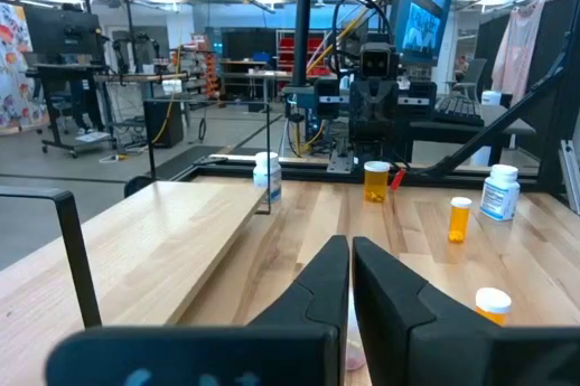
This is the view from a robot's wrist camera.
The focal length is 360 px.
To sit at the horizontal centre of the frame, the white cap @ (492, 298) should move left.
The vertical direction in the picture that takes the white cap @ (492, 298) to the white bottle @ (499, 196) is up.
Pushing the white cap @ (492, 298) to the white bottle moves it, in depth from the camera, farther
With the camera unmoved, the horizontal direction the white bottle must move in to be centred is left.
